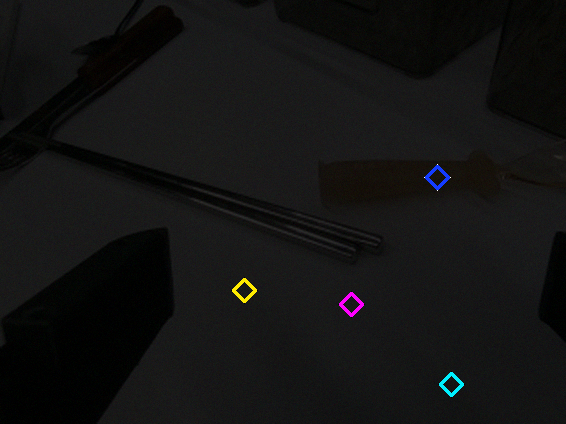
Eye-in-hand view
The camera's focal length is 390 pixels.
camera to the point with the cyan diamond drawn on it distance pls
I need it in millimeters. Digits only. 122
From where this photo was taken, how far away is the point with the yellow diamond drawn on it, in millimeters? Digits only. 160
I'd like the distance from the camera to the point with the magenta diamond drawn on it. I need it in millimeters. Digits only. 147
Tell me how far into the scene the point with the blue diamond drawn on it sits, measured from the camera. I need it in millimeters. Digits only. 167
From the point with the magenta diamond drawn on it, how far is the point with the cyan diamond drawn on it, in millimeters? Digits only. 44
